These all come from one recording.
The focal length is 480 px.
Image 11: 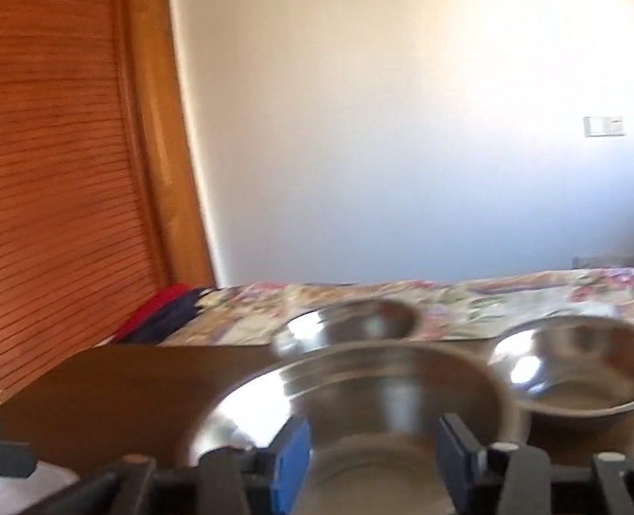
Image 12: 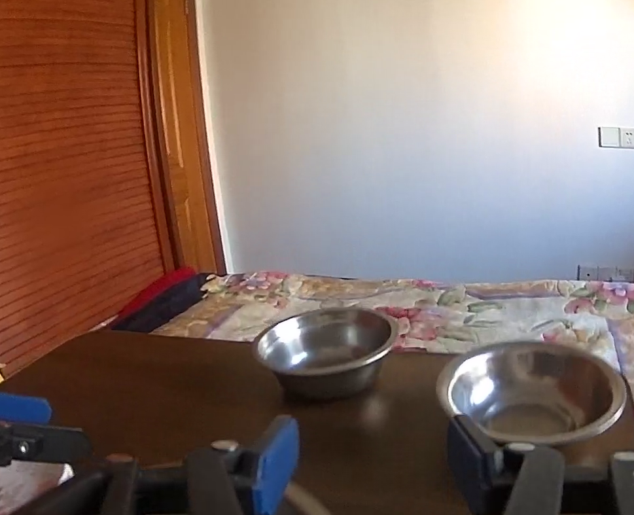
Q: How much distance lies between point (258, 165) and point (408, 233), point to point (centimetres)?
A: ~85.0 centimetres
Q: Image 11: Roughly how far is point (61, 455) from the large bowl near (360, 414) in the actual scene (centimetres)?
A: ~27.2 centimetres
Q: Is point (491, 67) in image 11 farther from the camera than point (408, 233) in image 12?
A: no
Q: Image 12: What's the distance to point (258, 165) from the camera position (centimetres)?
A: ~247.4 centimetres
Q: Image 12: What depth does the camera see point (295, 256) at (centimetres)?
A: ~251.1 centimetres
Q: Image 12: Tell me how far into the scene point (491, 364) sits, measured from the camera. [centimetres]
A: ~35.6 centimetres
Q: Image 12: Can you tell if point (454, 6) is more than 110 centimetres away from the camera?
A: yes
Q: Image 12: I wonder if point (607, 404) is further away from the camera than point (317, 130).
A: no
